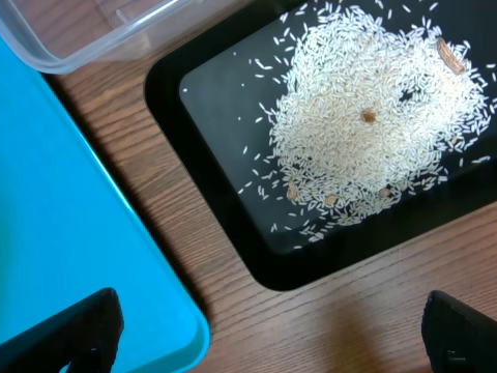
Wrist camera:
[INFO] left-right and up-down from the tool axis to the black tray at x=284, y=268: 1.1 cm to the right, 11.2 cm down
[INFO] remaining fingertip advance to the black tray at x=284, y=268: 15.9 cm
